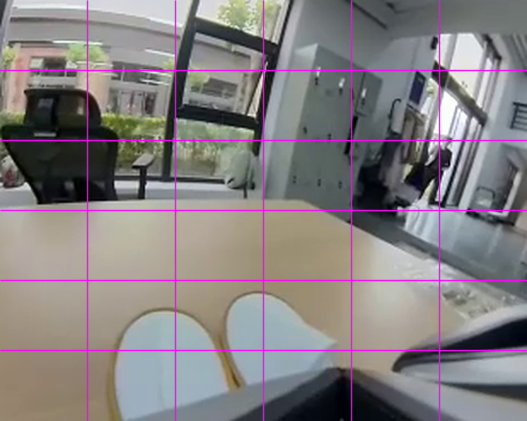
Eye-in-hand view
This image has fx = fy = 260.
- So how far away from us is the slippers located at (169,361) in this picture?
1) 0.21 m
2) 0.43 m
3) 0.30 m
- 1)
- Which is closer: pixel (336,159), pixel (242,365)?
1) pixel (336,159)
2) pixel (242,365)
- 2)
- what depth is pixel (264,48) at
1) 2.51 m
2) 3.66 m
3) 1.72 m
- 1)
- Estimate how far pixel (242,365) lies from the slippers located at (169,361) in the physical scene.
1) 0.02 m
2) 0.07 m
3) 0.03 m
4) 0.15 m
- 2)
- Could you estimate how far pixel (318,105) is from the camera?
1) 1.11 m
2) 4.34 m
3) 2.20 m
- 3)
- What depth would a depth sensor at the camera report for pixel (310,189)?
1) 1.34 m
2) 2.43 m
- 2)
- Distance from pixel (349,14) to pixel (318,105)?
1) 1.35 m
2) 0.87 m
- 1)
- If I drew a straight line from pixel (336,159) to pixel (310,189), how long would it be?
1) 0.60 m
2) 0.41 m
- 2)
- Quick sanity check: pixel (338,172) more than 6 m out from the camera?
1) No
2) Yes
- 1)
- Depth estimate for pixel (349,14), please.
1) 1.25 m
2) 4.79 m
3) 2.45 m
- 3)
